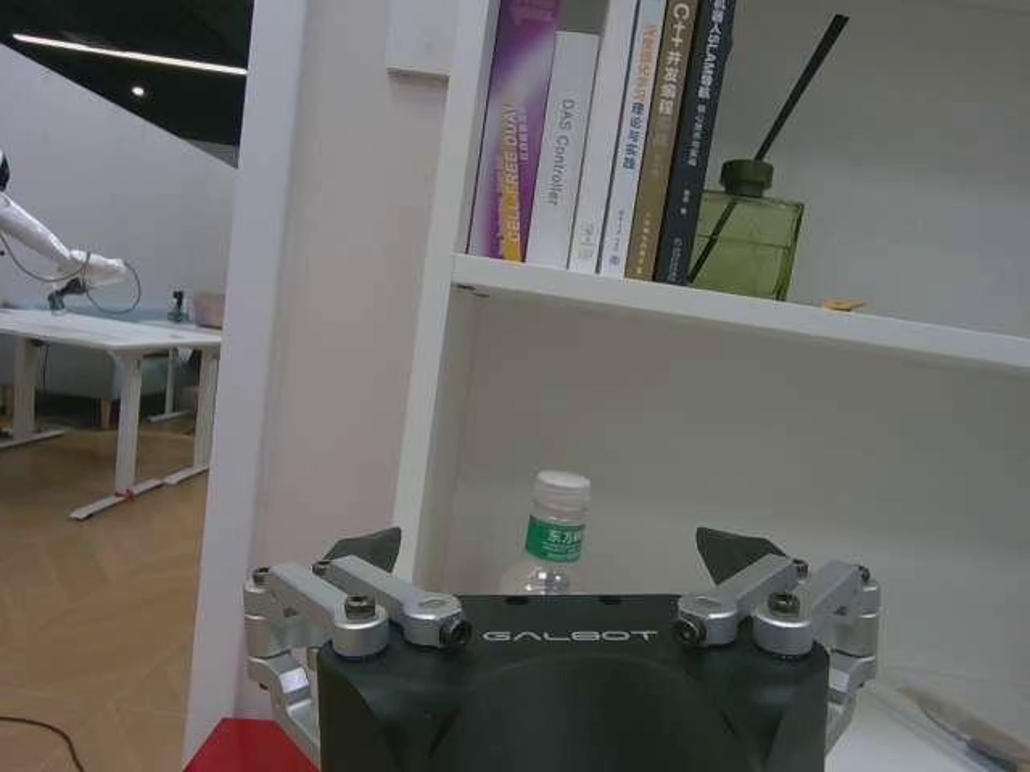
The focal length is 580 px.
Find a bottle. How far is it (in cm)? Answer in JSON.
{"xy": [556, 526], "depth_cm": 38.3}
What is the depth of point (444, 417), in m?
0.426
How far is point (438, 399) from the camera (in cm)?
37.4
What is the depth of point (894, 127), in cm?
53.7
